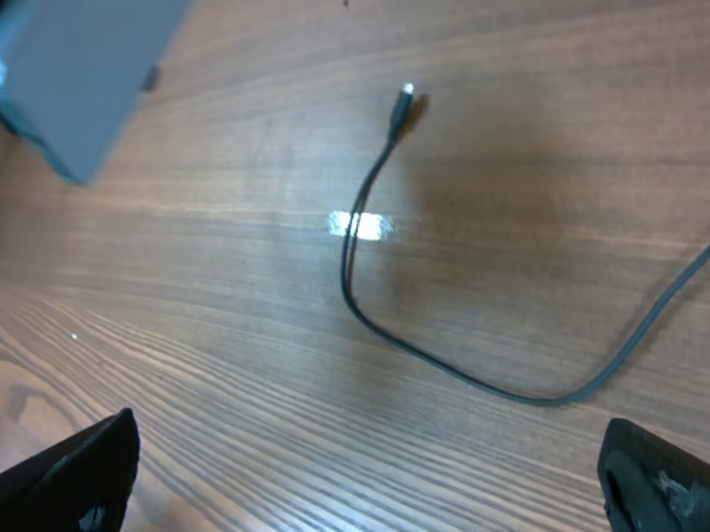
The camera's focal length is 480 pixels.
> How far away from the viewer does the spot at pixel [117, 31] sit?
20.7 centimeters, roughly.
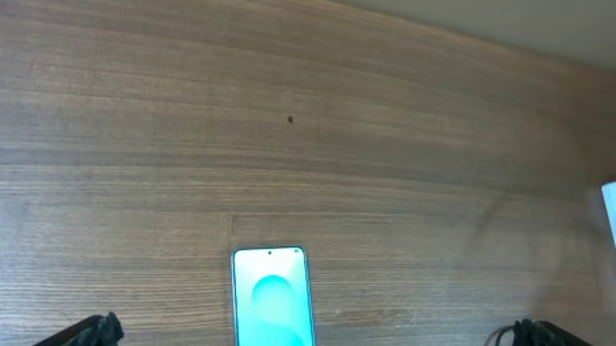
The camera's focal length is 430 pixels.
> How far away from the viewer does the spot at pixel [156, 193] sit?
38.9 centimeters, roughly.
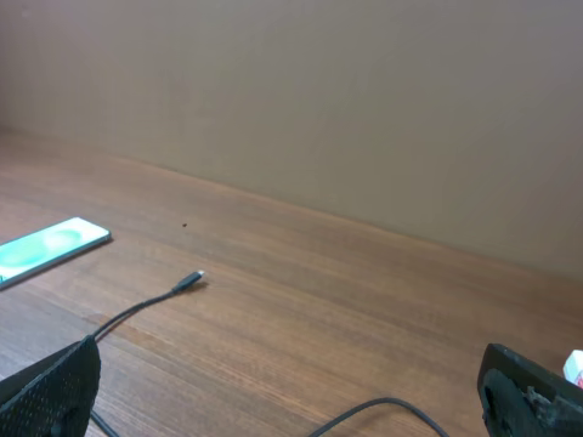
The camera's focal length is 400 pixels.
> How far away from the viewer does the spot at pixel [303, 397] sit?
31.6 centimeters, roughly.
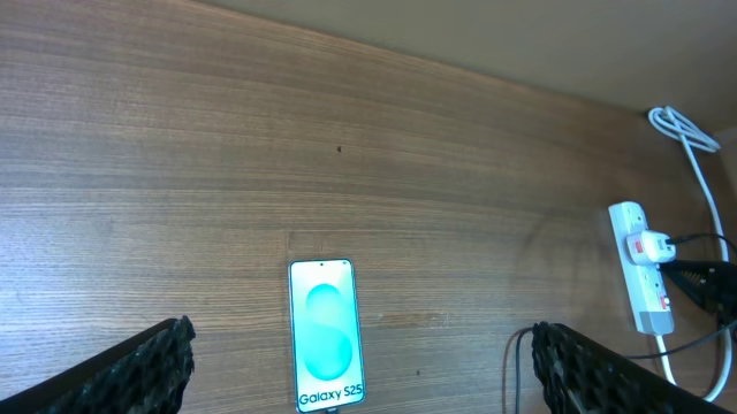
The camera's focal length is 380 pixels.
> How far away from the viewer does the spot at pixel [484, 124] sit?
56.6 centimeters, roughly.
